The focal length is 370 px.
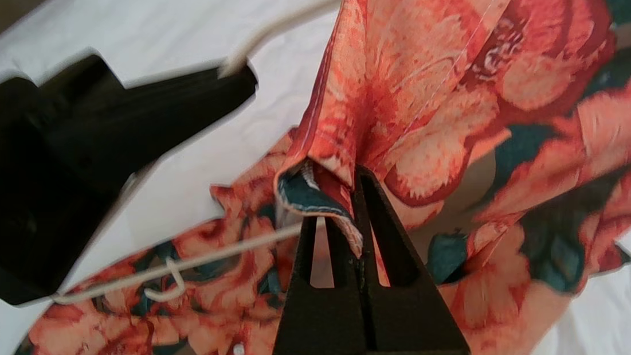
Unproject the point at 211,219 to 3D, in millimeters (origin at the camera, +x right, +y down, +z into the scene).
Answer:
(-139, 56, 488)

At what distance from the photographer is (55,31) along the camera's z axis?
22.66 inches

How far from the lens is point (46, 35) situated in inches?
22.50

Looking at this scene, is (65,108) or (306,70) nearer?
(65,108)

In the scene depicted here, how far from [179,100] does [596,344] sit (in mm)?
576

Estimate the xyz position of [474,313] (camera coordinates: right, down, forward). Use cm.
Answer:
(12.8, 11.0, 29.3)

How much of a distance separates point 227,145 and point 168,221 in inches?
5.33

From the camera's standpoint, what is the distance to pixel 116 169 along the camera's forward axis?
0.480 ft

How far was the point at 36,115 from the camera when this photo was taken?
143 mm

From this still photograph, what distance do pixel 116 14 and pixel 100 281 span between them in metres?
0.43

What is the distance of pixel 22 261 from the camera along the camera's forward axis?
0.12 meters

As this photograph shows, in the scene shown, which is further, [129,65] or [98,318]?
[129,65]

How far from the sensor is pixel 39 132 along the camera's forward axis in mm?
140

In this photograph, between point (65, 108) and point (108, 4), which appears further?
point (108, 4)

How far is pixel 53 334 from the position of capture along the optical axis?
422mm

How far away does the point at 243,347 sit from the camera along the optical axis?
425 mm

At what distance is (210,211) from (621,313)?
1.846 feet

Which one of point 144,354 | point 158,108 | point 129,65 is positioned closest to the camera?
point 158,108

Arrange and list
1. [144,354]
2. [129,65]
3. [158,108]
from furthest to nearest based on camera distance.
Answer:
[129,65], [144,354], [158,108]

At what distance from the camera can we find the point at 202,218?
498 mm

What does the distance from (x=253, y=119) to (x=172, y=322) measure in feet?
1.00

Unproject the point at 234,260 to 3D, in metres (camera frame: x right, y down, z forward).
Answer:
(-0.102, 0.105, 0.459)

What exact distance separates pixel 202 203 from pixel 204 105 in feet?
1.29
